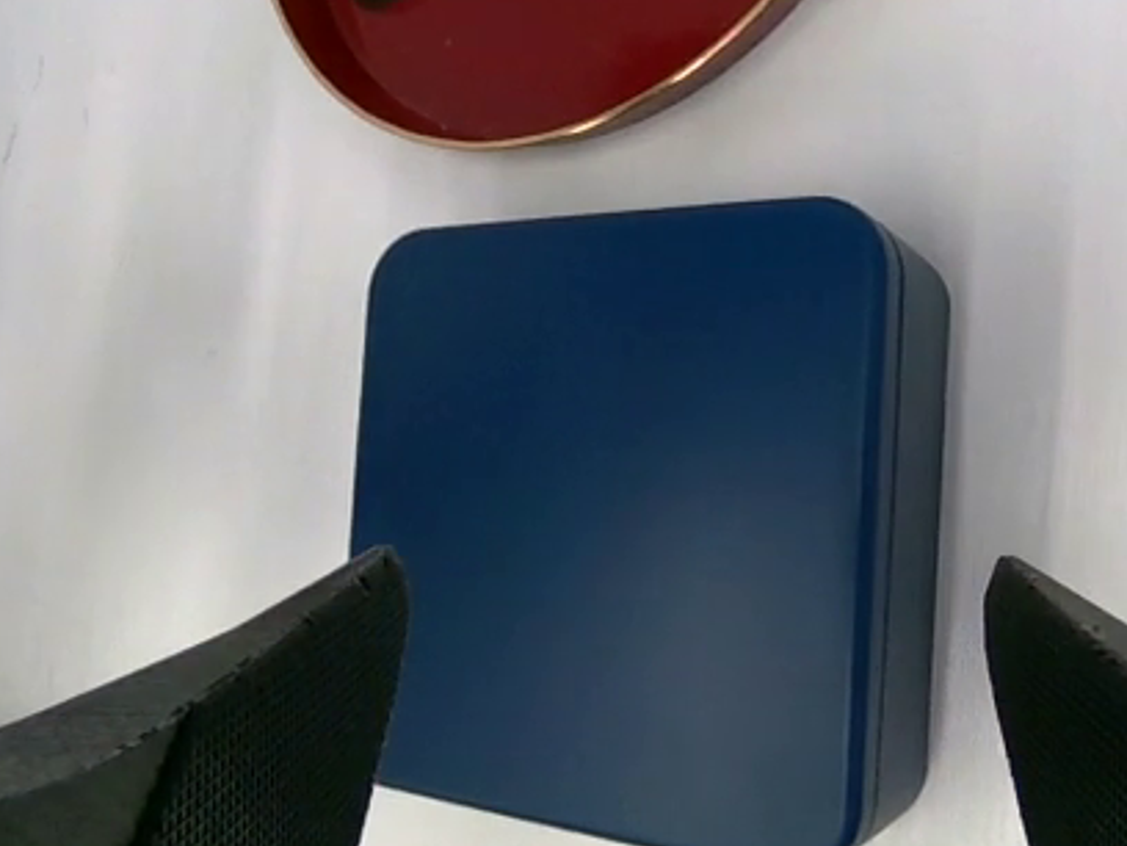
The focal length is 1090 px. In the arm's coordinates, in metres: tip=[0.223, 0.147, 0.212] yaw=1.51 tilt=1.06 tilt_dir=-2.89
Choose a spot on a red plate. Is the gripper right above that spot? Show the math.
Red plate: at (556, 17)
Where the gripper would land: (1015, 569)
Offset right in the image ≈ -0.166 m
Offset up in the image ≈ 0.206 m
Image right, in the arm's axes = (cos(yaw), sin(yaw)) = (cos(1.51), sin(1.51)) = (0.061, 0.998)
Image up, in the arm's axes = (-sin(yaw), cos(yaw)) = (-0.998, 0.061)
Move = offset right × image right + offset up × image up = -0.166 × (0.061, 0.998) + 0.206 × (-0.998, 0.061) = (-0.216, -0.153) m
Goal = tip + move = (0.223, 0.147) + (-0.216, -0.153) = (0.007, -0.006) m
Distance to move = √((-0.216)² + (-0.153)²) = 0.265 m
Lined up (within 0.02 m)? 0.265 ≥ 0.02, so no
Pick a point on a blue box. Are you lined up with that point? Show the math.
Blue box: at (647, 438)
Where the gripper would land: (1015, 569)
Offset right in the image ≈ -0.088 m
Offset up in the image ≈ 0.037 m
Image right, in the arm's axes = (cos(yaw), sin(yaw)) = (cos(1.51), sin(1.51)) = (0.061, 0.998)
Image up, in the arm's axes = (-sin(yaw), cos(yaw)) = (-0.998, 0.061)
Move = offset right × image right + offset up × image up = -0.088 × (0.061, 0.998) + 0.037 × (-0.998, 0.061) = (-0.042, -0.086) m
Goal = tip + move = (0.223, 0.147) + (-0.042, -0.086) = (0.181, 0.061) m
Distance to move = √((-0.042)² + (-0.086)²) = 0.096 m
Lined up (within 0.02 m)? 0.096 ≥ 0.02, so no
